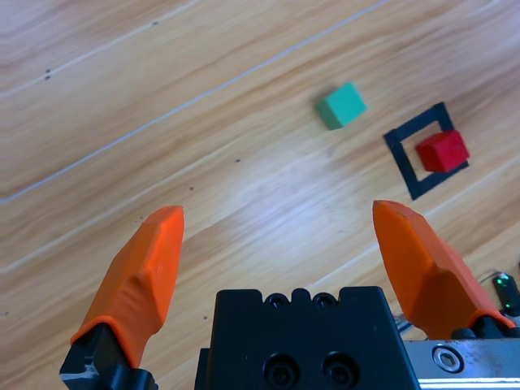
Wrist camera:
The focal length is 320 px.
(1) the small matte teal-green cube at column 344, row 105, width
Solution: Approximately 0.052 m
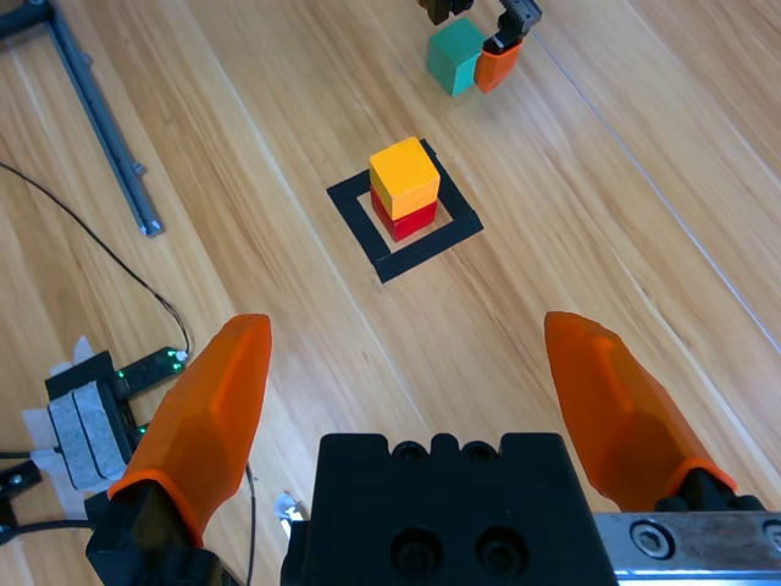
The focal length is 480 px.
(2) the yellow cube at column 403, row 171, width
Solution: Approximately 0.045 m
